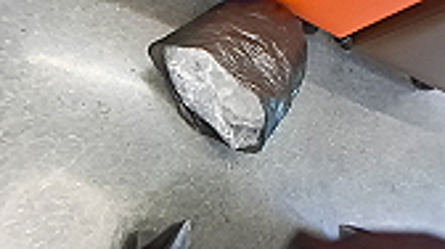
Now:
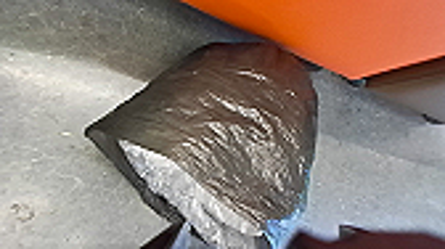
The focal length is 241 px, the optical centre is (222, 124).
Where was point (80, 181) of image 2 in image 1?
[137, 94]
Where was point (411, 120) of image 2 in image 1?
[400, 84]
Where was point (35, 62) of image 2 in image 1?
[110, 11]
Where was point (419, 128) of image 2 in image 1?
[408, 93]
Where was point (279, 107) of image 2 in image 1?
[274, 35]
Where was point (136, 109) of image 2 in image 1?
[183, 31]
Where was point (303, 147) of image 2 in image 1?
[291, 63]
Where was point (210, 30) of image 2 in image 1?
out of view
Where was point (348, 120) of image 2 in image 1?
[340, 78]
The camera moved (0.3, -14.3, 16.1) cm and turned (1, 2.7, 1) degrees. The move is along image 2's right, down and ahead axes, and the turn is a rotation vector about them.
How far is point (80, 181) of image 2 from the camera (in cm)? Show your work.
In image 1: (137, 94)
Lens distortion: small
Without the rotation = (137, 94) rotated by (-1, -2.7, -1) degrees = (124, 99)
Parallax in y = 99 - 181 = -82 px
Pixels from centre = 99 - 124 = -25 px
Depth = (focal length * move down - pixels from centre * move ahead) / parallax = (241 * (-14.3) - (-25) * 16.1) / (-82) = (-3446.3 - (-402.5)) / (-82) = -3043.8 / (-82) = 37.1 cm
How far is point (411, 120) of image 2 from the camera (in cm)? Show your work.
In image 1: (400, 84)
Lens distortion: small
Without the rotation = (400, 84) rotated by (-1, -2.7, -1) degrees = (382, 87)
Parallax in y = 87 - 120 = -33 px
Pixels from centre = 87 - 124 = -37 px
Depth = (focal length * move down - pixels from centre * move ahead) / parallax = (241 * (-14.3) - (-37) * 16.1) / (-33) = (-3446.3 - (-595.7)) / (-33) = -2850.6 / (-33) = 86.4 cm
